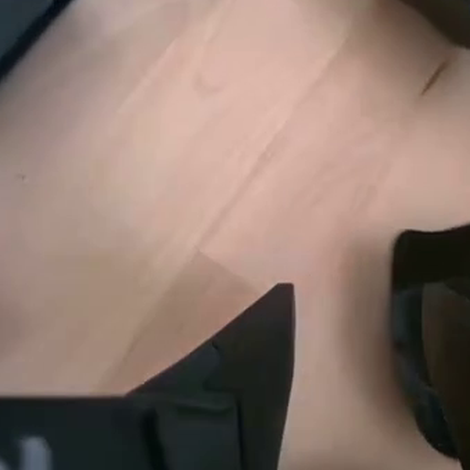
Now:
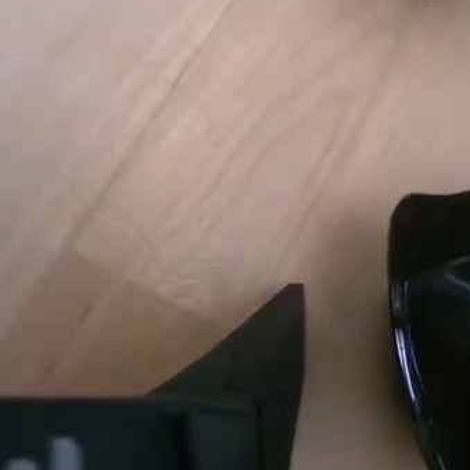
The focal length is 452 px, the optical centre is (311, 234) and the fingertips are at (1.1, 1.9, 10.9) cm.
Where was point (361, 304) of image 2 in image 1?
[372, 310]
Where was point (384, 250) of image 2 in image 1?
[390, 270]
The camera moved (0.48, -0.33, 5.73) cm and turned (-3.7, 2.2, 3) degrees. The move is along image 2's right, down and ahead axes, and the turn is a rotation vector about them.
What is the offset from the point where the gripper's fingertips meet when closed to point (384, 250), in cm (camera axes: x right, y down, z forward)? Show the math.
Same point in image 1: (390, 270)
Lens distortion: small
Corrected for the turn = (390, 270) rotated by (3.7, -2.2, -3) degrees = (373, 237)
Disparity in y = 237 - 250 = -13 px
Pixels from centre = 237 - 234 = 3 px
Depth = (focal length · move down - pixels from centre · move ahead) / disparity = (452 · (-0.33) - 3 · 5.73) / (-13) = (-149.16 - 17.19) / (-13) = -166.35 / (-13) = 12.8 cm
Right of the camera = (x - centre x) · depth / focal length = (384 - 311) · 12.8 / 452 = 2.1 cm
Down from the camera = (y - centre y) · depth / focal length = (250 - 234) · 12.8 / 452 = 0.5 cm
From the fingertips = (right, down, depth) - fingertips = (2.1, 0.5, 12.8) - (1.1, 1.9, 10.9) = (1.0, -1.4, 1.9) cm
Between the fingers? no
